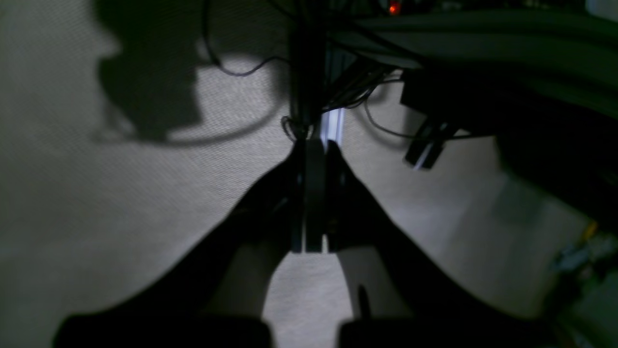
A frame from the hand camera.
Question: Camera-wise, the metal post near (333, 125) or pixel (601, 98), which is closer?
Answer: pixel (601, 98)

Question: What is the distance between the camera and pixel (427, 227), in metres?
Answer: 0.987

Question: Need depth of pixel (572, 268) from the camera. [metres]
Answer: 1.466

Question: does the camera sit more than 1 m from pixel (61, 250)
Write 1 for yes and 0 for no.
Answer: 0

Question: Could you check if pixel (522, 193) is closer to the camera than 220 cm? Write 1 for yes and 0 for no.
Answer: 1

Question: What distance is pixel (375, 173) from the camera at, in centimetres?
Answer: 81.1

